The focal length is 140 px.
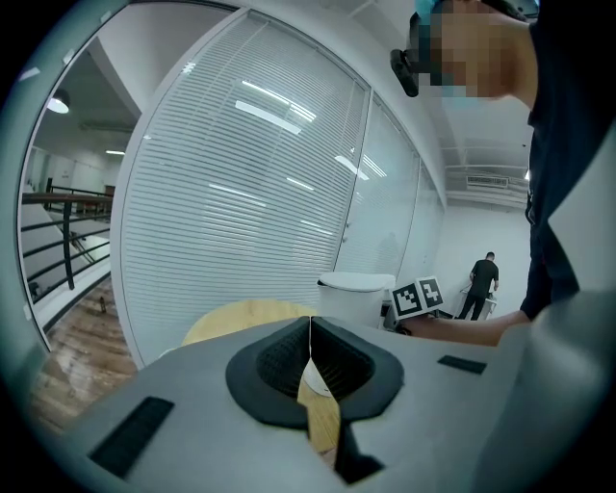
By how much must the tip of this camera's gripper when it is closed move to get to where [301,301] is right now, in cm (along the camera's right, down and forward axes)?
(-5.7, 29.1, 74.3)

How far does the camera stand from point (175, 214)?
0.44 metres

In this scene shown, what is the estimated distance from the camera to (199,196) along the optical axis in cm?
48.2

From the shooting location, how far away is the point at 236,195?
1.840ft

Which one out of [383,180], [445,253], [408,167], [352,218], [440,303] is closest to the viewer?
[440,303]

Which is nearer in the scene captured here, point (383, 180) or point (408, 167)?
point (383, 180)

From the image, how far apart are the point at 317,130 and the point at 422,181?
1756 mm

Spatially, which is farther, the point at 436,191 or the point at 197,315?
the point at 436,191

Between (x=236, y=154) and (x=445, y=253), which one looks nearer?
(x=236, y=154)

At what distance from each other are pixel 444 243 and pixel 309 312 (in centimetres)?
388.0

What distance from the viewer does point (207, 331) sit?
0.36m

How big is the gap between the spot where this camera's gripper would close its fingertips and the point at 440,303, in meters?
0.25

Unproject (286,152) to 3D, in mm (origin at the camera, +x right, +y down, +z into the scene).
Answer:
(-114, -456, 634)

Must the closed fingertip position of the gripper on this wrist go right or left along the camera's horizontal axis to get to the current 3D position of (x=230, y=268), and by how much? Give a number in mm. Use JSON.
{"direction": "left", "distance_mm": 364}

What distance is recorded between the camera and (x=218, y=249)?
1.838 feet

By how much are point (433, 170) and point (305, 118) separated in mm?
2495

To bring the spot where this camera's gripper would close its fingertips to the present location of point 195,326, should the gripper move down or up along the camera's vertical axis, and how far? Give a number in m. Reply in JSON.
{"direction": "down", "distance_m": 0.208}

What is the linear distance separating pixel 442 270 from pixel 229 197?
13.738ft

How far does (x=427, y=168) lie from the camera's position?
1.67m

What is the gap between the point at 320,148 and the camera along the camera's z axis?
0.72 metres

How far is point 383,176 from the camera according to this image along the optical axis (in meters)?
1.07

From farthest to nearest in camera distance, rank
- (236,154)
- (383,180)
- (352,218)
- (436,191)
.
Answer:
(436,191), (383,180), (352,218), (236,154)

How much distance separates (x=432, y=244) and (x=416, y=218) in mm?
1367

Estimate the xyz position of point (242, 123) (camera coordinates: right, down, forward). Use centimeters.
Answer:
(-29.9, -54.1, 49.5)

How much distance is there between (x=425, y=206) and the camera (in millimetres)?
1801

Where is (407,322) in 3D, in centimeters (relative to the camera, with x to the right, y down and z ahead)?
(19.7, 15.4, 23.9)

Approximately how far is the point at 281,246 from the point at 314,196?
322 millimetres
